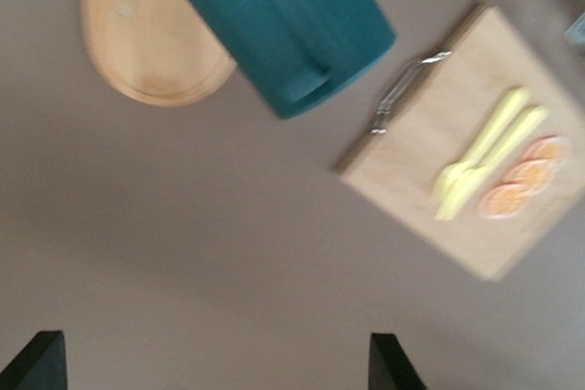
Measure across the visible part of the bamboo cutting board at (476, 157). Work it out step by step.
Real size ≈ 23.9 cm
Endpoints: (409, 226), (553, 79)
Apparent size = sqrt((553 - 409)^2 + (226 - 79)^2) = 206 px
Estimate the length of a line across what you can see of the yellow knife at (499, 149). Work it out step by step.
Real size ≈ 18.0 cm
Endpoints: (436, 219), (540, 105)
Apparent size = sqrt((540 - 436)^2 + (219 - 105)^2) = 154 px
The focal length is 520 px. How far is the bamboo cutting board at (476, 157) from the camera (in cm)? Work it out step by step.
Depth = focal length * real size / apparent size = 520 * 23.9 / 206 = 60.3 cm
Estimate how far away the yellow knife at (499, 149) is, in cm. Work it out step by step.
Depth = focal length * real size / apparent size = 520 * 18.0 / 154 = 60.8 cm
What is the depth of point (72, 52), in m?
0.457
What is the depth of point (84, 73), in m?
0.468
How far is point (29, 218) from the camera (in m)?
0.517
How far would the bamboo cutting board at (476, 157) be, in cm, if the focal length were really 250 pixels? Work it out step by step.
Depth = focal length * real size / apparent size = 250 * 23.9 / 206 = 29.0 cm
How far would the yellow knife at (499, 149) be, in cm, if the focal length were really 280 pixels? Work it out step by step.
Depth = focal length * real size / apparent size = 280 * 18.0 / 154 = 32.7 cm
